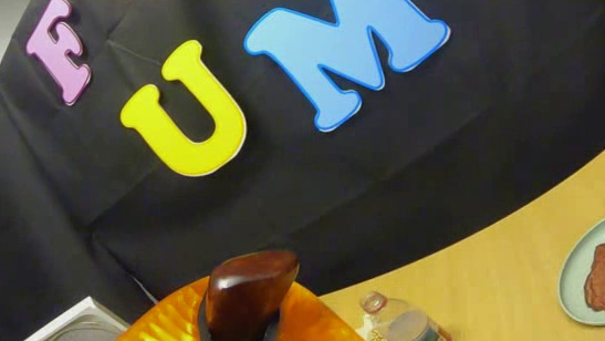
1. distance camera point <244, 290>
Roughly 100 millimeters
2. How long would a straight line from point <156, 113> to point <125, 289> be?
Roughly 649 millimeters
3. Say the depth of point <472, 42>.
Roughly 565 millimeters
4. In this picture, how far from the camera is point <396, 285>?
Roughly 667 millimeters
